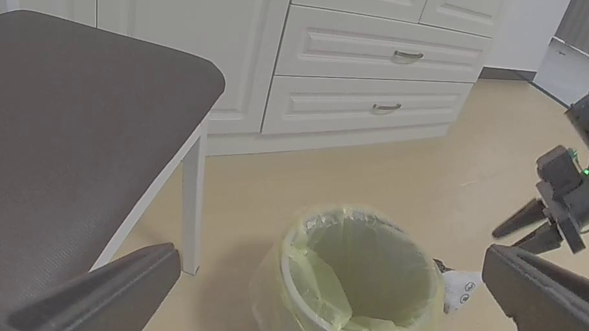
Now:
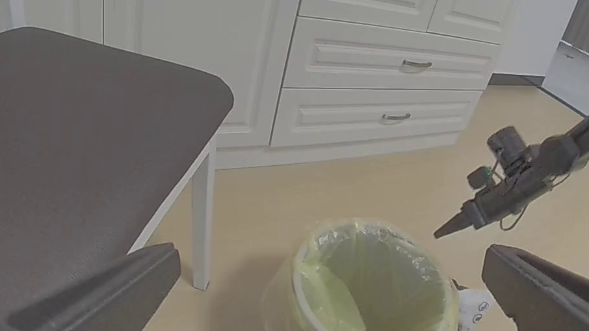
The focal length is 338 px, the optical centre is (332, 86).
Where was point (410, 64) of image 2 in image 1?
[402, 54]
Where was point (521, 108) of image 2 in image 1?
[512, 102]
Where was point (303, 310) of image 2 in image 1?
[291, 292]
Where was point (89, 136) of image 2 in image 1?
[82, 116]
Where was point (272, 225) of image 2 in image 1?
[261, 212]
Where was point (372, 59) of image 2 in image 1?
[364, 49]
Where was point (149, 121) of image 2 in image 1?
[142, 103]
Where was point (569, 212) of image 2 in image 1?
hidden
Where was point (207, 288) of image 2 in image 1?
[197, 272]
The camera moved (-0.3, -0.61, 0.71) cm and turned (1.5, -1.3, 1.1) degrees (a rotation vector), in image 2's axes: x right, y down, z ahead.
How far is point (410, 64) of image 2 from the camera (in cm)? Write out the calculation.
In image 1: (402, 54)
Lens distortion: small
Without the rotation = (402, 54) rotated by (-1.5, 1.3, -1.1) degrees = (409, 61)
Parallax in y = 61 - 64 = -3 px, too small to triangulate
Depth ≈ 97.5 cm
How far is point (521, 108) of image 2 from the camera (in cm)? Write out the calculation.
In image 1: (512, 102)
Lens distortion: too large to triangulate
Depth ≈ 200.3 cm
